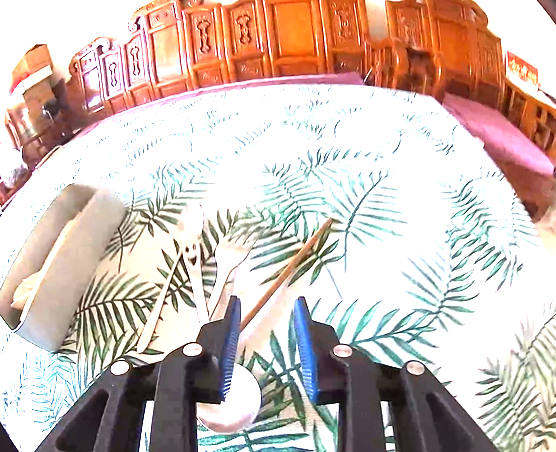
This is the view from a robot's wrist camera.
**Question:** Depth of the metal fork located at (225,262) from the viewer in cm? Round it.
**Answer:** 18

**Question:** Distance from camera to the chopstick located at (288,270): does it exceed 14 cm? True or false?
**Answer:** True.

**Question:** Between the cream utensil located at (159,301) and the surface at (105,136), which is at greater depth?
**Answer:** surface at (105,136)

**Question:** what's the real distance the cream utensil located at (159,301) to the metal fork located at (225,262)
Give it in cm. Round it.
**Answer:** 7

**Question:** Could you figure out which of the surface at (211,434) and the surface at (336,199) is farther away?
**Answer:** surface at (336,199)

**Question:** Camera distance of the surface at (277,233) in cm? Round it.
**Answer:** 21

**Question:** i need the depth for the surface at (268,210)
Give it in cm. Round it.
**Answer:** 23

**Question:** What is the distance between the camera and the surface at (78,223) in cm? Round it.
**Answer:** 18

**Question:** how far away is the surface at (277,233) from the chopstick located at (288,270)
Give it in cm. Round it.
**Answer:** 4

